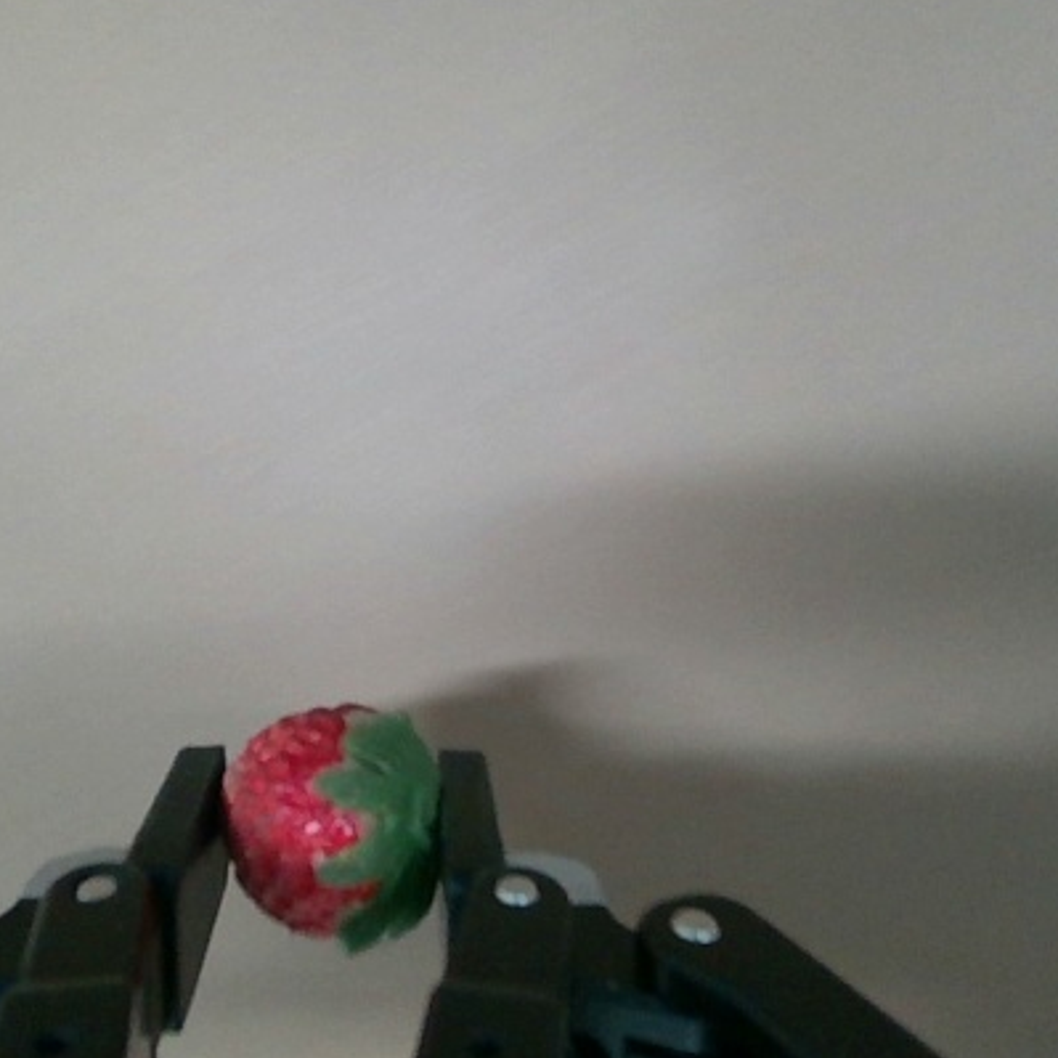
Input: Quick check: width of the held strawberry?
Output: Roughly 0.027 metres
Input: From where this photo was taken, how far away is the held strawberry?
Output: Roughly 0.124 metres
